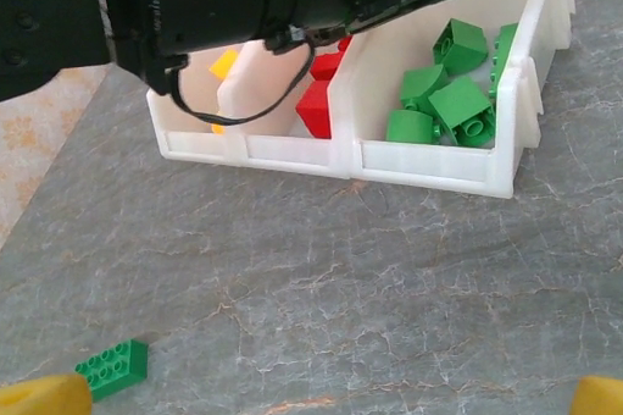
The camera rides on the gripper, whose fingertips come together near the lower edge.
From the lens, the green lego seen at (118, 369) is about 384 millimeters away.
To bring the tool in line with the green brick seen at (421, 82), nudge it right.
In this image, the green lego seen at (118, 369) sits on the gripper's left.
Measured along the approach axis, the fingertips are short of the green brick seen at (421, 82) by 299 millimeters.
